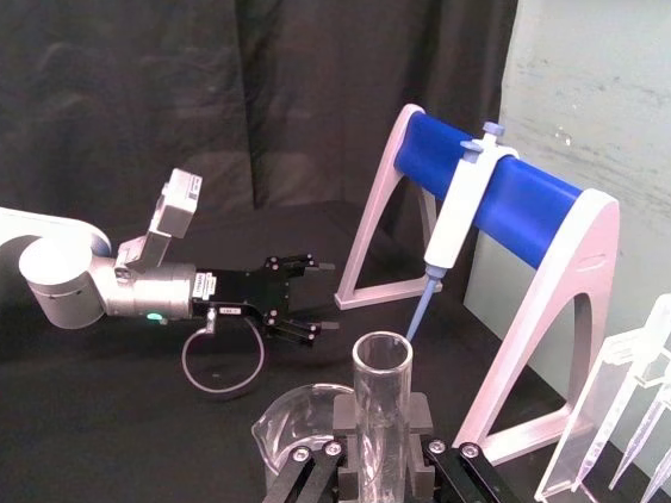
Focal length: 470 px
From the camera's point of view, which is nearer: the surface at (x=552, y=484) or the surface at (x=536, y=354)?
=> The surface at (x=552, y=484).
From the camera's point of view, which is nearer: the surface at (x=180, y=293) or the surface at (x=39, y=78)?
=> The surface at (x=180, y=293).
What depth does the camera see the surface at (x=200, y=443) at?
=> 45.1 centimetres.
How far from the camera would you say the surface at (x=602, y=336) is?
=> 40.3 centimetres.
